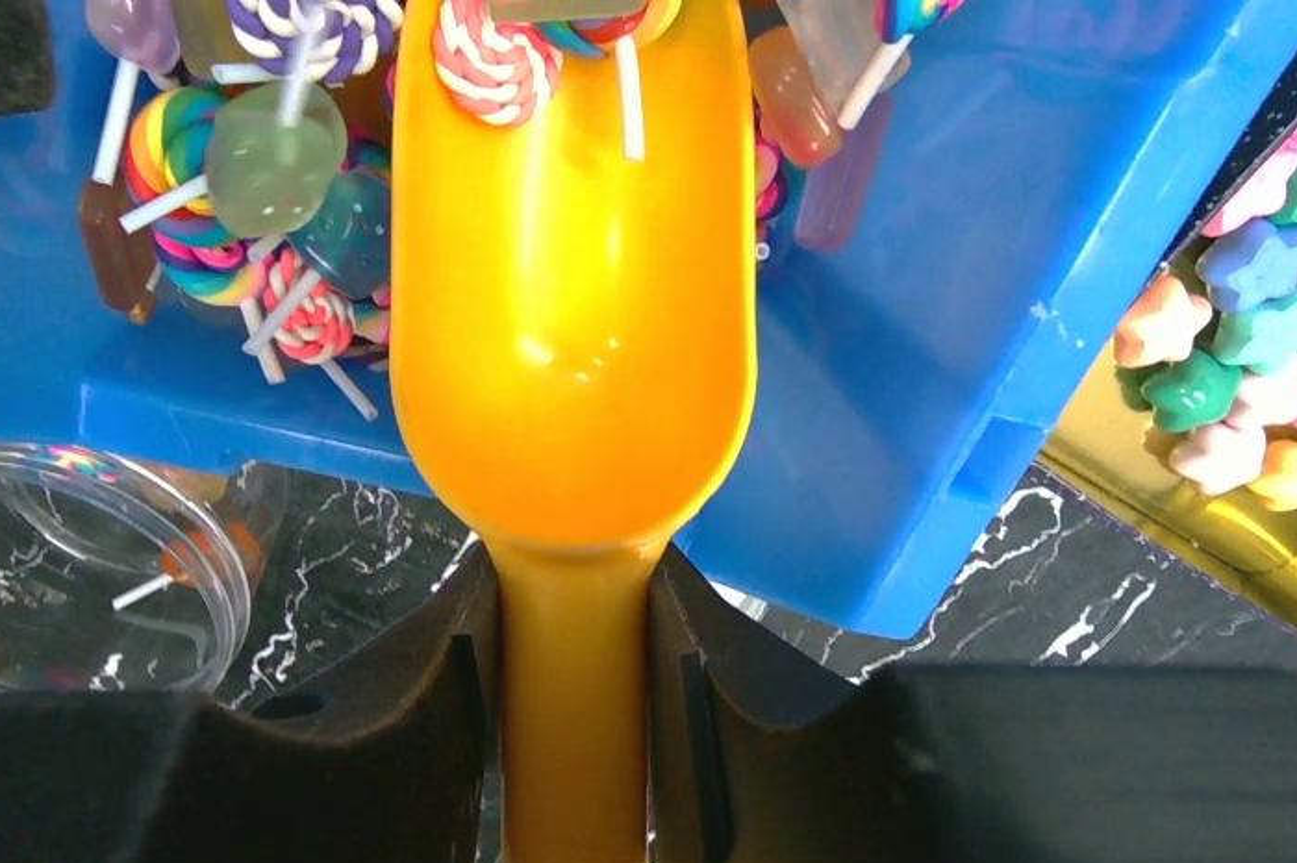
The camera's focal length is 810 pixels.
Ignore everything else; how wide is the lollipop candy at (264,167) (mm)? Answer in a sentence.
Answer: It measures about 22 millimetres.
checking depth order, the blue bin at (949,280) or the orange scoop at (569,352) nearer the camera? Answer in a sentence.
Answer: The blue bin is in front.
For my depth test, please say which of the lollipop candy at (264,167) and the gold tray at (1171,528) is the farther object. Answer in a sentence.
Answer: The gold tray, it's more distant.
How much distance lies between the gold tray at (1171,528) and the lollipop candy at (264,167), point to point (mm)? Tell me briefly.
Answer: Best guess: 275 millimetres.
